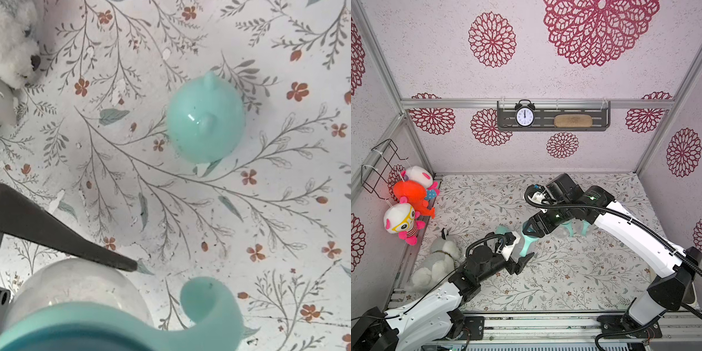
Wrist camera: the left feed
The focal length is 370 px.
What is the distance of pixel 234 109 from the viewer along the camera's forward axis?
336 mm

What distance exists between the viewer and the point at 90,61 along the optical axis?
41.5 cm

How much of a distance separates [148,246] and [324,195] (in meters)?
0.15

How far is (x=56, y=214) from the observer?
0.38 metres

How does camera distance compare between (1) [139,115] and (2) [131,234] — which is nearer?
(2) [131,234]

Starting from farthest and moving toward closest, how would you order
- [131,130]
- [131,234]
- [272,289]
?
1. [131,130]
2. [131,234]
3. [272,289]

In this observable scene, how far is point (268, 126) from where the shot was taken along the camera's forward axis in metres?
0.37

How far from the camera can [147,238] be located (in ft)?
1.19

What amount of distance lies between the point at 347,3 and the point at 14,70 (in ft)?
1.02

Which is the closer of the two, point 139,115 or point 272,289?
point 272,289

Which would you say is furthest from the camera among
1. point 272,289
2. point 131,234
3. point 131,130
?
point 131,130

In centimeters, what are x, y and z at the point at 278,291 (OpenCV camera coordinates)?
(8.1, 9.2, 33.7)

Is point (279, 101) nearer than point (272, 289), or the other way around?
point (272, 289)

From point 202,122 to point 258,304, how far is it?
0.15 metres

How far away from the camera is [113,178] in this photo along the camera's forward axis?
381 millimetres

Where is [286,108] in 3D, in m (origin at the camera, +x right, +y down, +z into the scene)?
(0.090, -0.052, 0.372)

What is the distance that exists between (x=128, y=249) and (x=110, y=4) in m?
0.25

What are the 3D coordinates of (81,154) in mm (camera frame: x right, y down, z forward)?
(-101, -21, 392)

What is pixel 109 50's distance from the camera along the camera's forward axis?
0.41m

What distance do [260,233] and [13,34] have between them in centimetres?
29.7

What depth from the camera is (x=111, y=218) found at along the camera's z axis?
372 mm

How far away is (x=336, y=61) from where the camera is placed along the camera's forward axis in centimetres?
37.5

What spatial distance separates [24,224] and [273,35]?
11.79 inches
